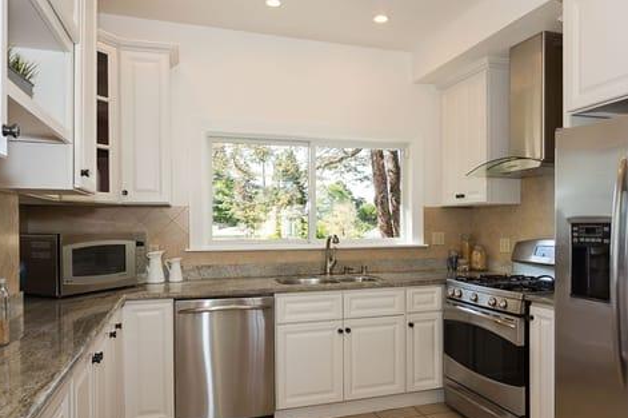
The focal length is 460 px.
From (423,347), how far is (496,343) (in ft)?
2.11

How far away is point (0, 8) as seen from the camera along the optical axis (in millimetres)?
1180

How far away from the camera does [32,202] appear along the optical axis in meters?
2.83

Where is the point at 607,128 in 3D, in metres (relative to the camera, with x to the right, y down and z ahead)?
(1.23, -0.33, 1.91)

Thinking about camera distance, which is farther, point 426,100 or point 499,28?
point 426,100

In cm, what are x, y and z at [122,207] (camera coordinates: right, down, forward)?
(-134, -1, 324)

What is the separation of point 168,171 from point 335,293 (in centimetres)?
137

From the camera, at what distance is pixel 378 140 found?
3857 mm

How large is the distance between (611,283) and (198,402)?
2.29 metres

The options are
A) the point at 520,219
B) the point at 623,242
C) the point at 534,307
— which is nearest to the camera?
the point at 623,242

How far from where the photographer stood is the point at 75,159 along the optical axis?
1.99m

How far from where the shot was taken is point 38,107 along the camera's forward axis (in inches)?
64.5

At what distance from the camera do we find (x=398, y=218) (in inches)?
158

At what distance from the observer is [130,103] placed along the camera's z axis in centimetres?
300

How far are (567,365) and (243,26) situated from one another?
9.72ft

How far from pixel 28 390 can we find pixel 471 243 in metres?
3.48

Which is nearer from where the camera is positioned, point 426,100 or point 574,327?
point 574,327

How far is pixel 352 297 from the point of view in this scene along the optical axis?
3.07m

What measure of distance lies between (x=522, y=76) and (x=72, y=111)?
2.58 metres

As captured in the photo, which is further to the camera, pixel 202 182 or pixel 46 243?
pixel 202 182

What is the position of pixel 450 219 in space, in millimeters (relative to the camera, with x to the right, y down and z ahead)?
(1187, 95, 3993)

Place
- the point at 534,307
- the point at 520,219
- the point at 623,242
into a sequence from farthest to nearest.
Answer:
the point at 520,219
the point at 534,307
the point at 623,242

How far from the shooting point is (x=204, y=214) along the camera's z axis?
342cm
